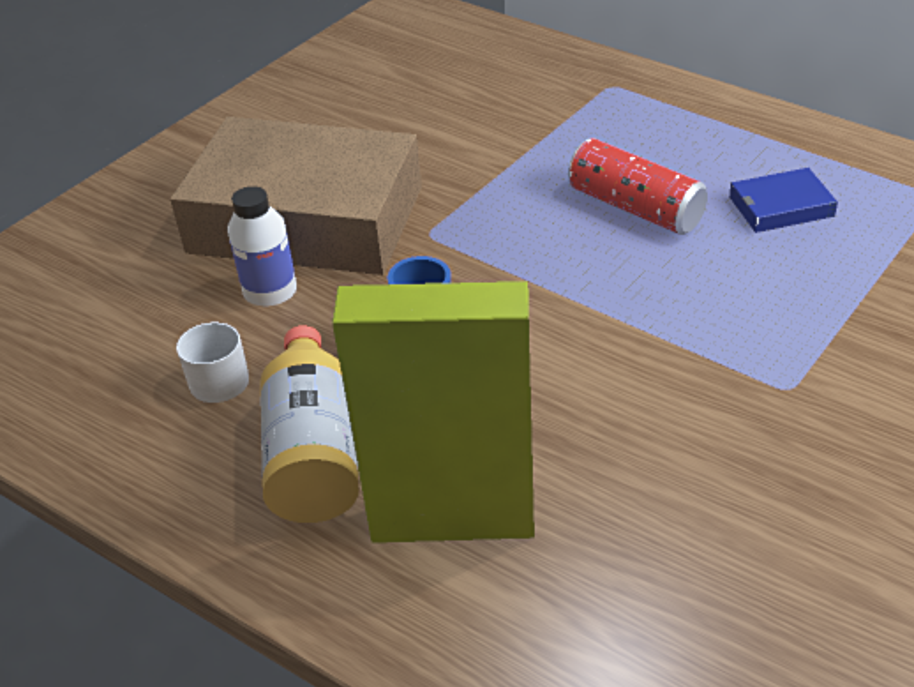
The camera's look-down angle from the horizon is 42 deg.
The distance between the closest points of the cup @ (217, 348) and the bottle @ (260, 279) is 75 millimeters.
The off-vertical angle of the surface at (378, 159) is 90 deg.
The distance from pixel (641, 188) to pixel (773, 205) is 132 millimeters.
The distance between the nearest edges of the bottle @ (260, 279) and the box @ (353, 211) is 11 millimeters.
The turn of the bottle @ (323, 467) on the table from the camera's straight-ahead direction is 4 deg.
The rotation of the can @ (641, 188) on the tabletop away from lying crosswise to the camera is 41 deg.
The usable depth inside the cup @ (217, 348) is 42 millimeters.
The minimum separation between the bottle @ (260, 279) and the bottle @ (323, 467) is 93 millimeters.
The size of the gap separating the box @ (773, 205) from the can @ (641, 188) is 38 millimeters.
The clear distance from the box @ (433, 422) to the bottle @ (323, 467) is 7 millimeters.
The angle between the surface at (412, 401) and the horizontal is 90 deg.
